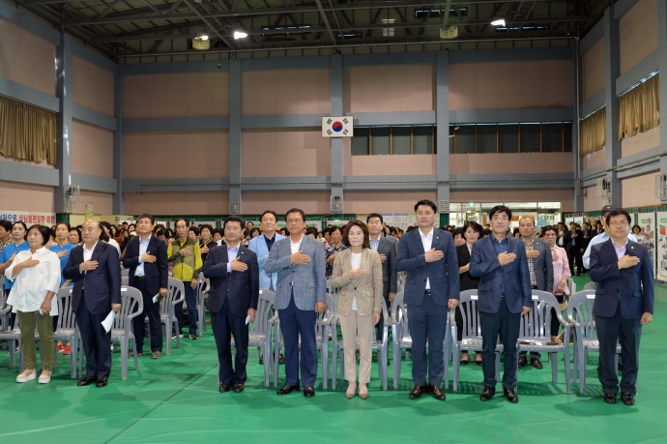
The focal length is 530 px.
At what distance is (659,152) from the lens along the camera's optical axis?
13.3 metres

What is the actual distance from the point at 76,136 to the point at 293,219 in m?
16.4

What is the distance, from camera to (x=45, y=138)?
16.9 m

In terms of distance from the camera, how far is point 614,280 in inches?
178

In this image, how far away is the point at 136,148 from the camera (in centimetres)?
2095

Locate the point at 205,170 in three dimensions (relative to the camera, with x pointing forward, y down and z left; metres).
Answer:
(20.66, -1.98, 4.96)

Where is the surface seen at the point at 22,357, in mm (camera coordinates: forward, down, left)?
(5480, 1390, 3192)

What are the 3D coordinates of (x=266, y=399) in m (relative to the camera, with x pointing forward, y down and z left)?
(4.68, 1.56, 0.59)

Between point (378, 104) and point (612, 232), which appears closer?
point (612, 232)

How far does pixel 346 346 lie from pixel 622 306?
2353 mm

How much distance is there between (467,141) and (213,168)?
9.72m

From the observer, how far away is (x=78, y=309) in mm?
5160

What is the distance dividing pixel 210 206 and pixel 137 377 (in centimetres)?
1570

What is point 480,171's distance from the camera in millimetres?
19766

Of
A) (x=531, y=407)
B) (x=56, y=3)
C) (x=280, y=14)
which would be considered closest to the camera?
(x=531, y=407)

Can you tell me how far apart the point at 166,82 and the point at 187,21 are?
2435 mm

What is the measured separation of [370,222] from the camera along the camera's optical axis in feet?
21.0

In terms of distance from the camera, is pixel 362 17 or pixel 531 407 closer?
pixel 531 407

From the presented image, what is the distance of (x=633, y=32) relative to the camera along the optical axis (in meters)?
15.0

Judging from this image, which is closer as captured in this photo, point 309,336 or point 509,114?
point 309,336

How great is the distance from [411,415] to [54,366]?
12.4ft

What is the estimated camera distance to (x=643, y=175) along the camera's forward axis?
14773 mm

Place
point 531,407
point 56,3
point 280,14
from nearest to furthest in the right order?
point 531,407, point 56,3, point 280,14
